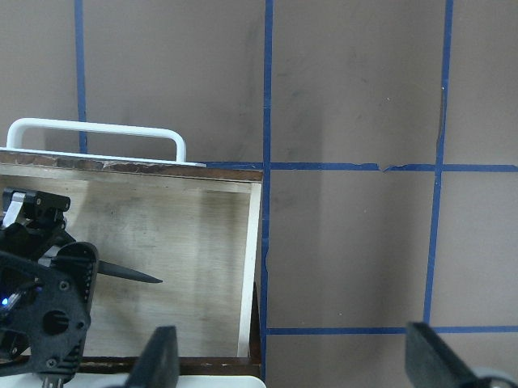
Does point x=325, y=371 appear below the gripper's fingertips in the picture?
Yes.
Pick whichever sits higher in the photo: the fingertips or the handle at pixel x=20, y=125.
In the photo, the handle at pixel x=20, y=125 appears higher than the fingertips.
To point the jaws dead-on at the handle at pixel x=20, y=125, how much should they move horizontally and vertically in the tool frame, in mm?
Move 239 millimeters to the left and 105 millimeters up.
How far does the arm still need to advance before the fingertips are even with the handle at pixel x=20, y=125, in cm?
20.3 centimeters forward.
